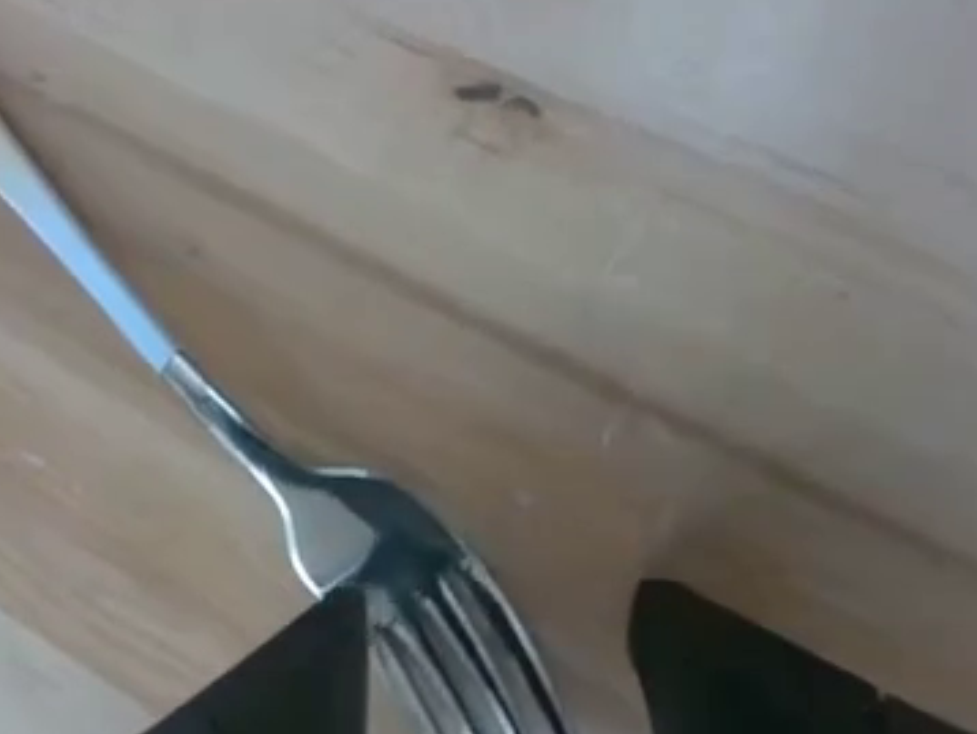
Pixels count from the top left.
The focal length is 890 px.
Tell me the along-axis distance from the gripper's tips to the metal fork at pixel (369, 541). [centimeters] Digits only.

0.7

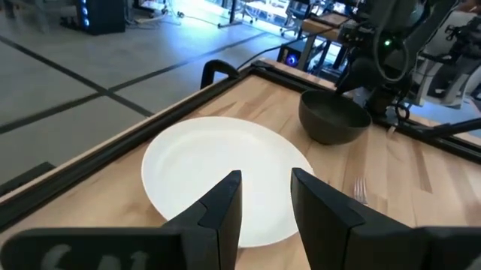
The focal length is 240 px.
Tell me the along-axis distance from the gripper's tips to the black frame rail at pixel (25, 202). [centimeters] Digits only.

12.3

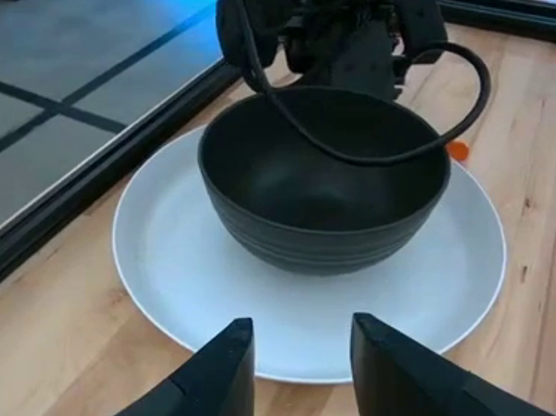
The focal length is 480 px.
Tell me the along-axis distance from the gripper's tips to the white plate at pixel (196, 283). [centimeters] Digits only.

18.7

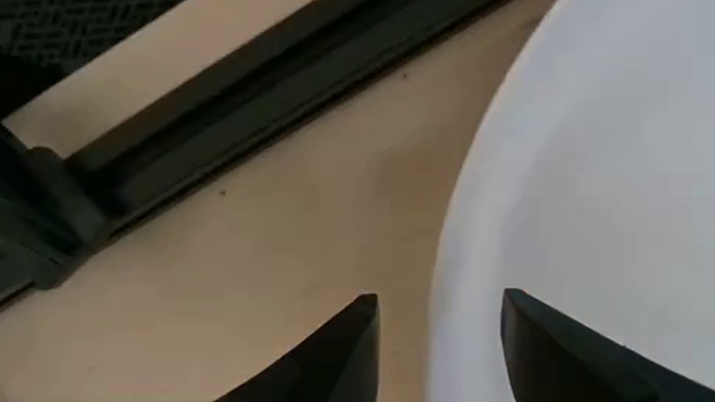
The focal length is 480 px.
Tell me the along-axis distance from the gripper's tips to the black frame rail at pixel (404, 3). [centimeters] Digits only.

1.9

